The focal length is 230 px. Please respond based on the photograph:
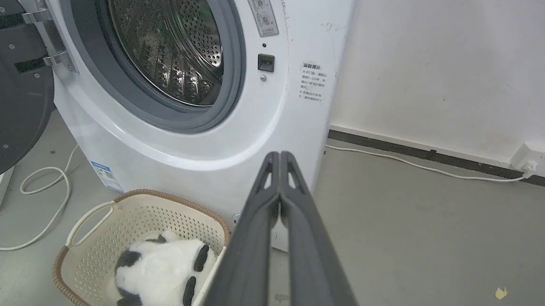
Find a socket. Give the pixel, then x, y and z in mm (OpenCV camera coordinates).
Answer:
[532, 158], at (865, 20, 723)

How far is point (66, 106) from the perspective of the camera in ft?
1.657

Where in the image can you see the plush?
[162, 271]

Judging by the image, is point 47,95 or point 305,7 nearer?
point 305,7

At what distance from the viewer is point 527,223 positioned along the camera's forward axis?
675mm

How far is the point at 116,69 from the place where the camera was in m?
0.460

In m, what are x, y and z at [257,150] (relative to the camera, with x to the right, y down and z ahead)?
(-0.026, -0.005, 0.386)

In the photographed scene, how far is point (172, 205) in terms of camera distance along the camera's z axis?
0.557 metres

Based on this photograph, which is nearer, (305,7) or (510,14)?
(305,7)

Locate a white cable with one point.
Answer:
(69, 190)

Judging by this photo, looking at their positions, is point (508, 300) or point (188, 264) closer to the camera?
point (188, 264)

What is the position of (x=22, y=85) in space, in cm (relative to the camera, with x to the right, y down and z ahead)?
(-45.1, -12.1, 39.3)

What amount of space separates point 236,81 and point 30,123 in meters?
0.430

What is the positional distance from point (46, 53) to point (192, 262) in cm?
48.0

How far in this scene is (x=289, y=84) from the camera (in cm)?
29.5

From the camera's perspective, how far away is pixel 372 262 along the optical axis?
59.9cm

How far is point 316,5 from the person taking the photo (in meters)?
0.231

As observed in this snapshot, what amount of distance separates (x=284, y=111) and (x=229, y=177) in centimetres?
20.2

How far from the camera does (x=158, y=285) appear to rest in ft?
1.421

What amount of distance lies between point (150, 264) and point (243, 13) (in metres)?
0.479
